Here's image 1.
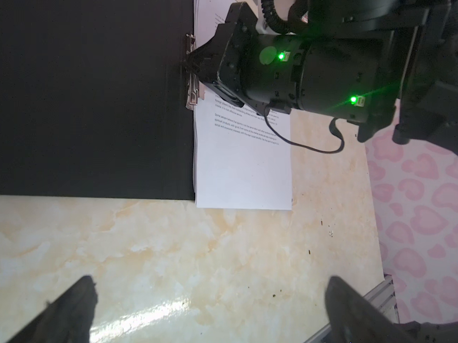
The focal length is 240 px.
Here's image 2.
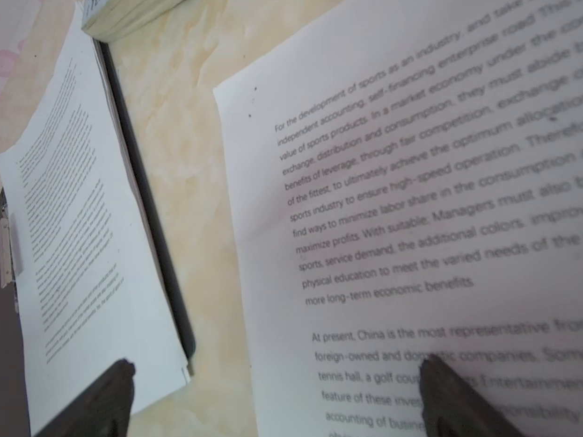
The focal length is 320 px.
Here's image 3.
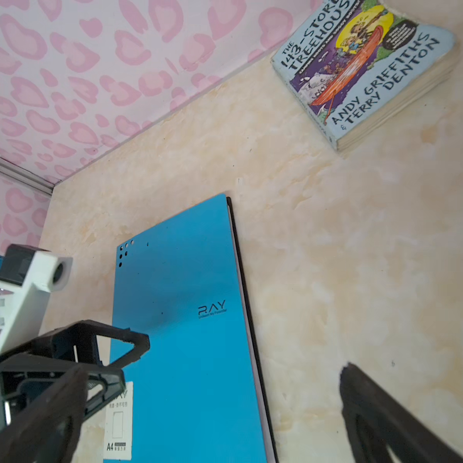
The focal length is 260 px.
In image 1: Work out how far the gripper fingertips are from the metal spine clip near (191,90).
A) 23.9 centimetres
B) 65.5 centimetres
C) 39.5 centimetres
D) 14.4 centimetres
A
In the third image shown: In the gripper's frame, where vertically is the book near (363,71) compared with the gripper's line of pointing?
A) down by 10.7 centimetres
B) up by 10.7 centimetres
B
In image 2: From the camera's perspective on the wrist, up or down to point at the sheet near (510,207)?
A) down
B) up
B
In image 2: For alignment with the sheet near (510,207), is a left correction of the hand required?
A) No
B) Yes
A
